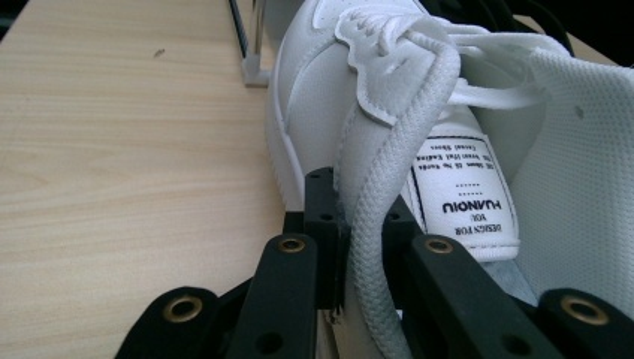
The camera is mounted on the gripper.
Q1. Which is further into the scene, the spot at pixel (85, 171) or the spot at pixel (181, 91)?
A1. The spot at pixel (181, 91) is the farther one.

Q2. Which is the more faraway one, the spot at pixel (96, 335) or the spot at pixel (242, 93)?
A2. The spot at pixel (242, 93) lies farther out.

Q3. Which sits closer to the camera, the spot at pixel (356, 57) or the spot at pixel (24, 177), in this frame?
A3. The spot at pixel (356, 57) is nearer.

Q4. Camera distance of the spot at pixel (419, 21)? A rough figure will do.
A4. Roughly 0.12 m from the viewpoint.

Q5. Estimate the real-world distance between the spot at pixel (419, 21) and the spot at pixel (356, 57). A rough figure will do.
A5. Somewhere around 0.03 m.

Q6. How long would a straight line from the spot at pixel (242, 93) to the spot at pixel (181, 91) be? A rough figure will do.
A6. Straight line: 0.05 m.

